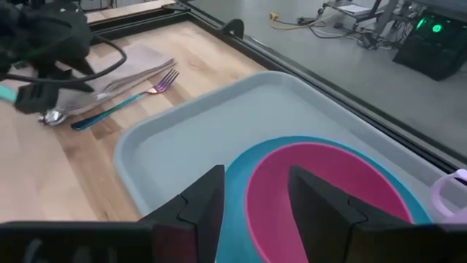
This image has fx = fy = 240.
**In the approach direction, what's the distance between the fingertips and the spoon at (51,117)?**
0.250 metres

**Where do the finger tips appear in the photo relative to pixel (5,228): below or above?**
Above

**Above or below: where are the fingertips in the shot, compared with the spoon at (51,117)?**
Below

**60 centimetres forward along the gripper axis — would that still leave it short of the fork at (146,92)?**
Nope

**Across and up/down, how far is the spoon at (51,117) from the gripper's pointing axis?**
Left by 0.293 metres, down by 0.049 metres

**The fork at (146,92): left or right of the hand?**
Left

